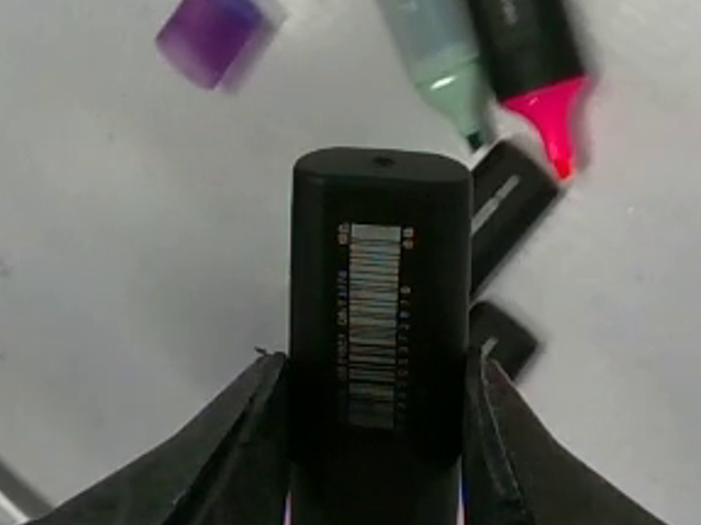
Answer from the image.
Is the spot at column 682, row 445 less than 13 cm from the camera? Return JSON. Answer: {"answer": false}
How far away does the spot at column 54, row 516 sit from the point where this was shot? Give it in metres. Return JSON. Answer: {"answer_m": 0.083}
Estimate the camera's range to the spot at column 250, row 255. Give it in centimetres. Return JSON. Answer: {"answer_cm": 34.6}
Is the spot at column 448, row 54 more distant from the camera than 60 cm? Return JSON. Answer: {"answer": false}
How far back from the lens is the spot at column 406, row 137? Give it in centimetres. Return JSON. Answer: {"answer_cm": 30.7}
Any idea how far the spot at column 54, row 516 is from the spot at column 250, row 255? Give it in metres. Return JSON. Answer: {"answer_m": 0.263}
